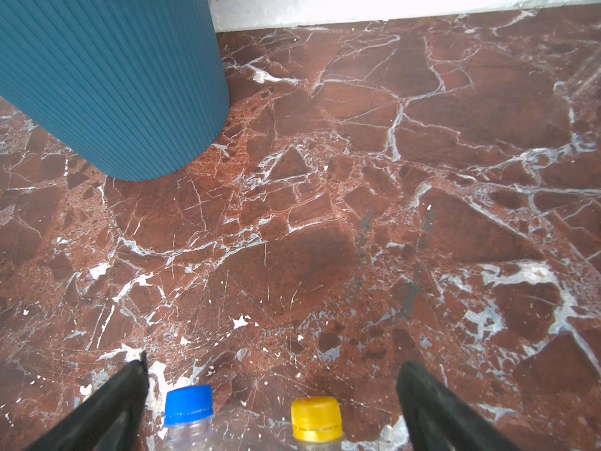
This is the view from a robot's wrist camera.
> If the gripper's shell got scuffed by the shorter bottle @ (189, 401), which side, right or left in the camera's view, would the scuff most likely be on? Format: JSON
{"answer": "left"}
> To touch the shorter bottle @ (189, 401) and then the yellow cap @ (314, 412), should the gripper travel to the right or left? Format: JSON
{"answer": "right"}
